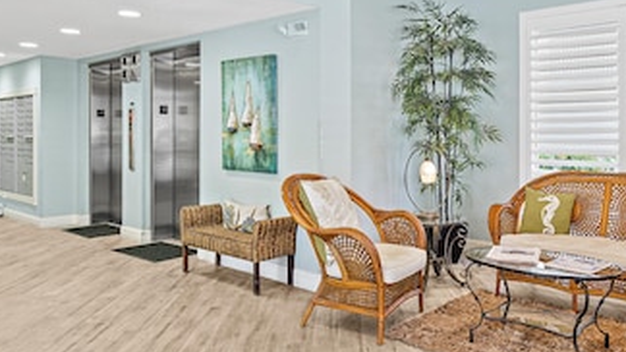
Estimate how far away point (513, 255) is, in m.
3.34
